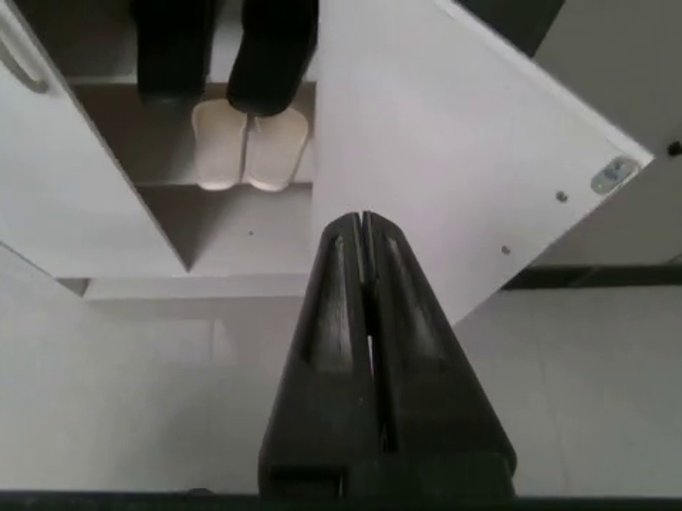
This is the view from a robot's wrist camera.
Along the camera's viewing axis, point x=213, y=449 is 96 cm out.
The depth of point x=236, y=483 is 93 cm.
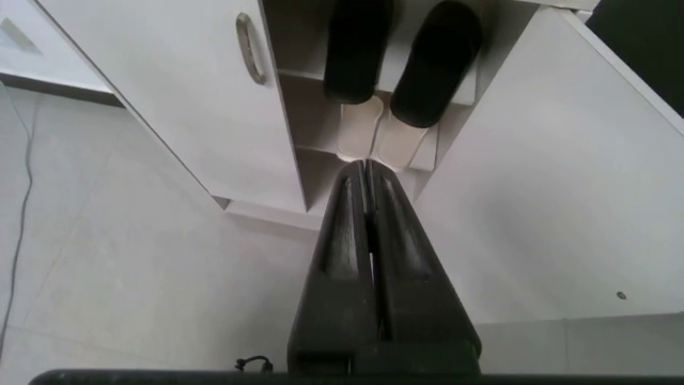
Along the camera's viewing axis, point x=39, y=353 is 99 cm out.
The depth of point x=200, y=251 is 104 cm.
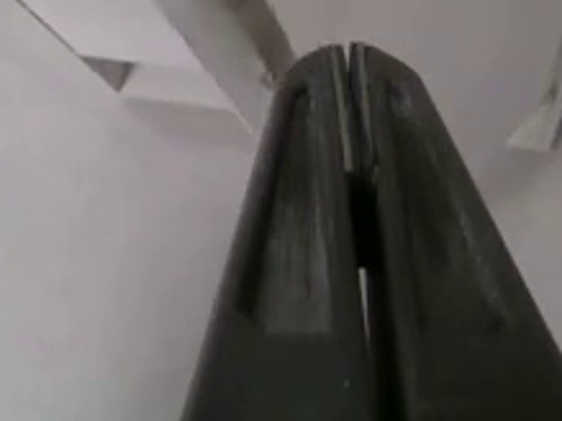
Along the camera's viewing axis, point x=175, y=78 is 110 cm out.
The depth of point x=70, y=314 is 109 cm.
